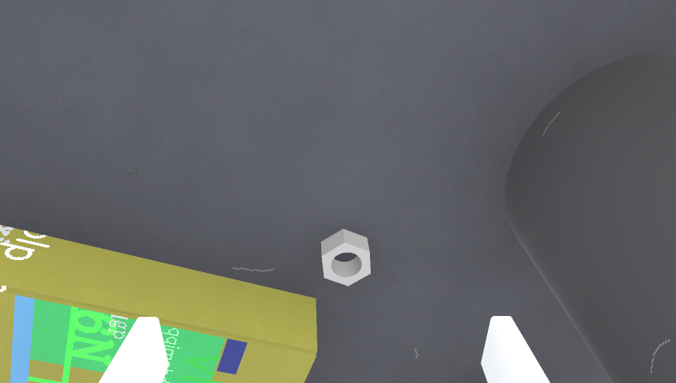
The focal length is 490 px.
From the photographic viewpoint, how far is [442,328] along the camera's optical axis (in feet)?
0.51

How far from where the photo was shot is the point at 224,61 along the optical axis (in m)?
0.11

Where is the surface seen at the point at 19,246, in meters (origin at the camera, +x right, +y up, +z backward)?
(-0.080, -0.014, -0.124)

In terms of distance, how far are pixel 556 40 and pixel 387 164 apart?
48mm

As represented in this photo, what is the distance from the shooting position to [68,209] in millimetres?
126

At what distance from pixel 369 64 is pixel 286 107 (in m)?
0.02

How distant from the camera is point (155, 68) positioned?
11.0 cm

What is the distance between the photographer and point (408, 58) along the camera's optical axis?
112 millimetres

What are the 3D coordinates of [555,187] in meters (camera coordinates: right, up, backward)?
(0.047, 0.001, -0.106)

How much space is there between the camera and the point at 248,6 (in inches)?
4.12

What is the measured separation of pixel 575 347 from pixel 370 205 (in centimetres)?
9.1

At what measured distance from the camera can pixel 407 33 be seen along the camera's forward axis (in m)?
0.11

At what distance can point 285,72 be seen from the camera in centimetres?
11.2

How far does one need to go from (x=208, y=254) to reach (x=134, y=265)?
19mm

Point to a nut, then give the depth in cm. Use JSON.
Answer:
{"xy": [349, 267], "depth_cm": 13.7}

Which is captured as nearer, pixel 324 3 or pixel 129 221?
pixel 324 3

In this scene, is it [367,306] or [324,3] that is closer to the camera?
[324,3]

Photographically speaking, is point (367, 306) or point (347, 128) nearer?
point (347, 128)
